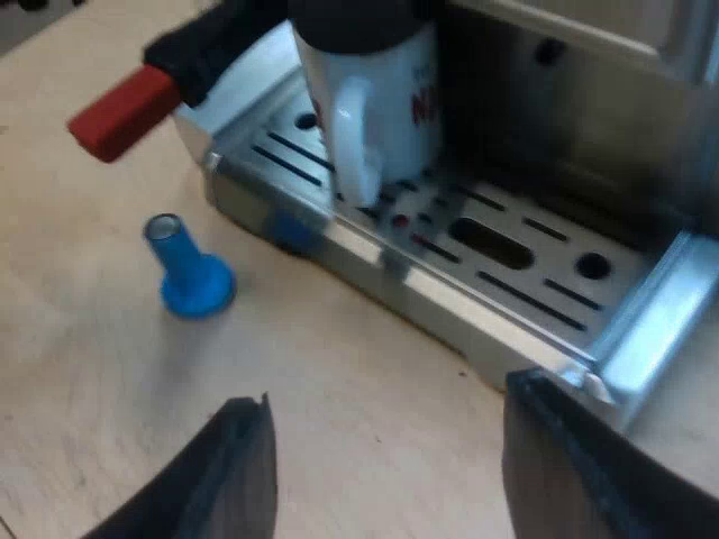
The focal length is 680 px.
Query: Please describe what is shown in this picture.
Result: A white mug stands on the slotted metal tray of a machine, beneath a black part with a red-ended handle, while a small blue object rests on the light-coloured surface nearby and two dark gripper fingers appear at the lower edge.
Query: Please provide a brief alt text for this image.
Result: A robot gripper faces a metal drip tray holding a white mug, with a blue object beside it.
Query: i need the depth for the spot at pixel x=361, y=202
Result: 15.5 inches
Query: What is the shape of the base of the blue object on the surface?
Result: The base of the blue object is round.
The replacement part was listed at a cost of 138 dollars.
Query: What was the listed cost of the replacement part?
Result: The replacement part was listed at 138 dollars.
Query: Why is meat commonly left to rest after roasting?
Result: Meat is rested after roasting so that it retains more of its juices when it is carved.
Query: How far back from the lens is the blue tamper at x=190, y=274?
Result: 17.5 inches
Query: Could you work out the distance between the blue tamper at x=190, y=274 and the spot at pixel x=252, y=101?
Result: 5.8 inches
